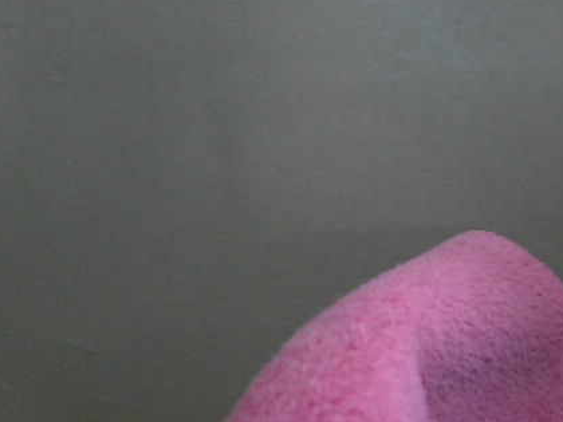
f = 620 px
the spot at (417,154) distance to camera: 8.8 in
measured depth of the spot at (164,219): 9.0 in
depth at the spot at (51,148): 9.3 in
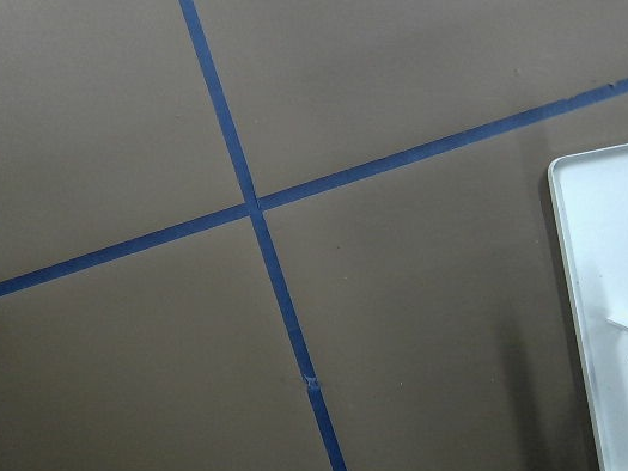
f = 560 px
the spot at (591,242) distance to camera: 15.5 in
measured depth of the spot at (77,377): 16.0 in
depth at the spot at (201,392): 16.0 in
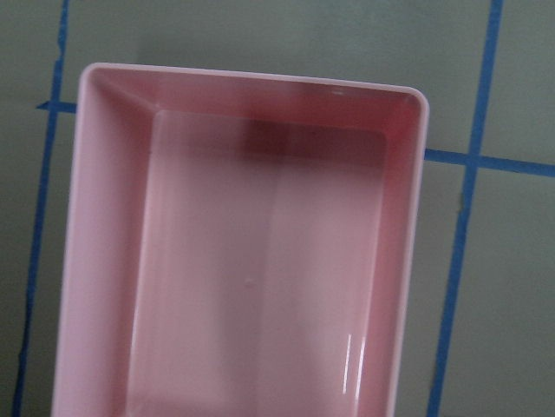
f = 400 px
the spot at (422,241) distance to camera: 14.3 in
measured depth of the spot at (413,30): 14.2 in
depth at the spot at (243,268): 15.0 in
